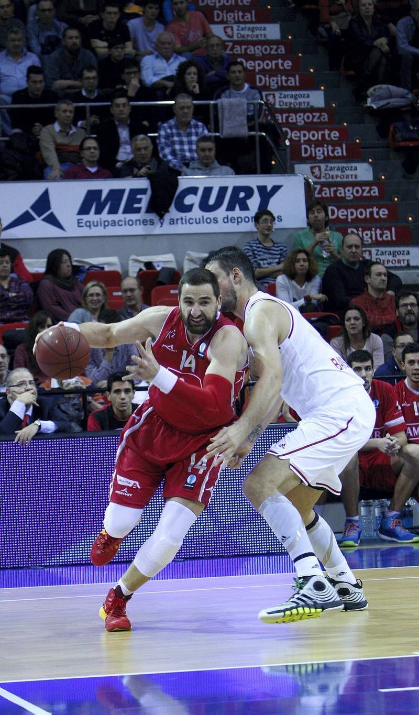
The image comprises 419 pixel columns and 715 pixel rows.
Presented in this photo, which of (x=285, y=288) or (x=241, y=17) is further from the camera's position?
(x=241, y=17)

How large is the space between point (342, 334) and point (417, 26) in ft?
27.3

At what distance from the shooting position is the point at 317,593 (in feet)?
14.1

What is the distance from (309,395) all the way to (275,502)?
1.94ft

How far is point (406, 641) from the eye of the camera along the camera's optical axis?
404cm

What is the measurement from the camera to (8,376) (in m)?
7.48

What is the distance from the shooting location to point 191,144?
11914 mm

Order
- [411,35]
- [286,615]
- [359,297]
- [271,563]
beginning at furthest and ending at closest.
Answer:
[411,35] > [359,297] > [271,563] > [286,615]

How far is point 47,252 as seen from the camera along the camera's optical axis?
11312mm

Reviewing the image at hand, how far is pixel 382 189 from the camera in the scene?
570 inches

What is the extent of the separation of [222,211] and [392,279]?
2.22m

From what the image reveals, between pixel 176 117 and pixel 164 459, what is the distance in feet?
26.0

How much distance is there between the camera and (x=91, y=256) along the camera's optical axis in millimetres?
11453

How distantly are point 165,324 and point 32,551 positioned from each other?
2863 millimetres

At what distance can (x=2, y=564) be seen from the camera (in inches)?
274

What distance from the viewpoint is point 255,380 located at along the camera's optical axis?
7723mm

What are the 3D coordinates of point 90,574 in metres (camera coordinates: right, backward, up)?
(-0.84, -6.79, -1.53)

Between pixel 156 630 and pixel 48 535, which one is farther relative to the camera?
pixel 48 535

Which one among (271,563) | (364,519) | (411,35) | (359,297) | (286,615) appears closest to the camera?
(286,615)

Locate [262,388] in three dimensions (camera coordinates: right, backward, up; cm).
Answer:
(24, -434, -14)

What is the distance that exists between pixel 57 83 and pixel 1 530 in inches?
293

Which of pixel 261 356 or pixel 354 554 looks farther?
pixel 354 554

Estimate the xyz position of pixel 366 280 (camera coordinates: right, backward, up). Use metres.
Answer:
(1.67, -10.23, 0.82)
